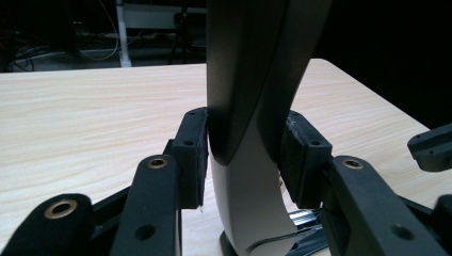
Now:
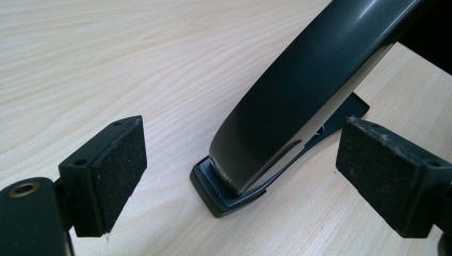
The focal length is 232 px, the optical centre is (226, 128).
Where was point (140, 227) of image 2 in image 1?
out of view
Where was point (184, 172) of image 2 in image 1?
[215, 232]
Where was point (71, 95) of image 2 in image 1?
[150, 149]
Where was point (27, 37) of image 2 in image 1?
[135, 104]
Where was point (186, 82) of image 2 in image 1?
hidden
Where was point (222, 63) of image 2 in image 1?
hidden
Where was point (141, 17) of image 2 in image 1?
hidden
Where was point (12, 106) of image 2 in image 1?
[112, 149]
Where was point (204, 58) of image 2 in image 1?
hidden
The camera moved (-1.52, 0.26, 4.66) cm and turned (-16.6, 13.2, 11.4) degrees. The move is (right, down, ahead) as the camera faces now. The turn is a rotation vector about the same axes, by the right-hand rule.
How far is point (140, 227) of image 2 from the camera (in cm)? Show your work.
In image 1: out of view, so can't triangulate
Estimated depth ≈ 16.9 cm
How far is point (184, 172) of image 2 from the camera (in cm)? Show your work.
In image 1: (215, 232)
Lens distortion: small
With the camera's turn undone = (215, 232) rotated by (16.6, -13.2, -11.4) degrees = (177, 166)
Parallax in x = 177 - 184 = -7 px, too small to triangulate
Estimated depth ≈ 20.1 cm
